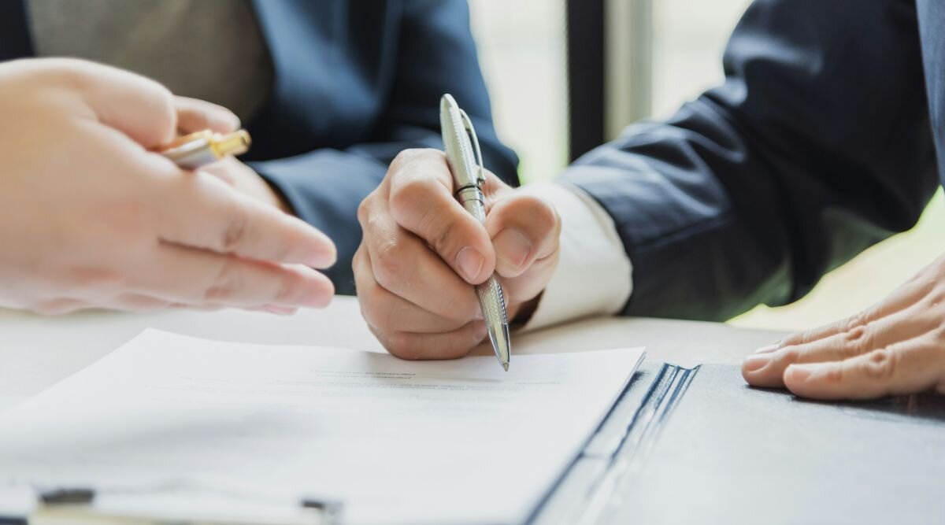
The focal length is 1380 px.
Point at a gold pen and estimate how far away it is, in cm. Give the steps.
Position in the image: (206, 148)
Edge pixels: (161, 154), (250, 140)
Apparent span = √((250 − 161)² + (154 − 140)²) = 90 px
Physical span ≈ 3.5 cm
Depth = focal length × physical span / apparent span = 1380 × 3.5 / 90 = 53.7 cm
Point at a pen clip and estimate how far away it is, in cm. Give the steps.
Position in the image: (474, 145)
Edge pixels: (460, 108), (483, 183)
Apparent span = √((483 − 460)² + (183 − 108)²) = 78 px
Physical span ≈ 4.0 cm
Depth = focal length × physical span / apparent span = 1380 × 4.0 / 78 = 70.8 cm
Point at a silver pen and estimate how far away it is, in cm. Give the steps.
Position in the image: (476, 208)
Edge pixels: (447, 94), (507, 369)
Apparent span = √((507 − 447)² + (369 − 94)²) = 281 px
Physical span ≈ 13.6 cm
Depth = focal length × physical span / apparent span = 1380 × 13.6 / 281 = 66.8 cm
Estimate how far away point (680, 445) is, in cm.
53.2
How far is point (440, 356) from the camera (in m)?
0.655
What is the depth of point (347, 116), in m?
0.993
